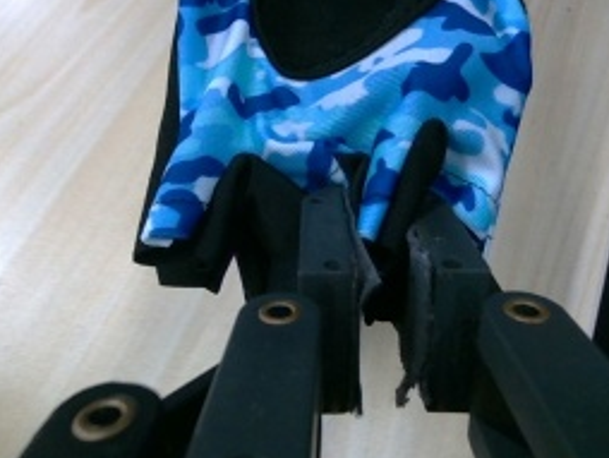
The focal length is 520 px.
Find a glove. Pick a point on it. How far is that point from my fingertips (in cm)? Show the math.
Where the fingertips would meet: at (372, 226), depth ~ 11.4 cm
Glove: at (351, 41), depth ~ 10.2 cm
Ahead = object depth - fingertip depth = 10.2 - 11.4 = -1.2 cm
Right of the fingertips ~ -0.5 cm
Down from the fingertips ~ -3.7 cm
Total distance = sqrt(ahead**2 + right**2 + down**2) = sqrt((-1.2)**2 + (-0.5)**2 + (-3.7)**2) = 3.9 cm
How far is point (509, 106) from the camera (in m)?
0.10
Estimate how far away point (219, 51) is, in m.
0.10
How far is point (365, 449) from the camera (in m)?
0.14
